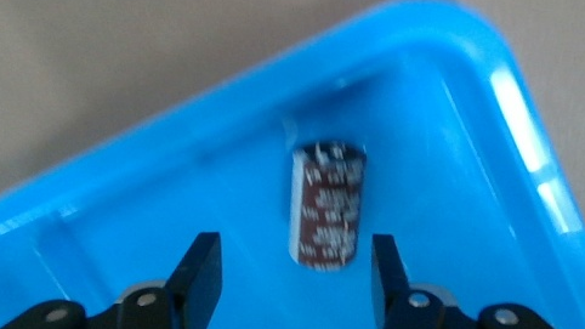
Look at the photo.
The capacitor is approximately 3 cm in width.
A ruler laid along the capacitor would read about 5 cm.
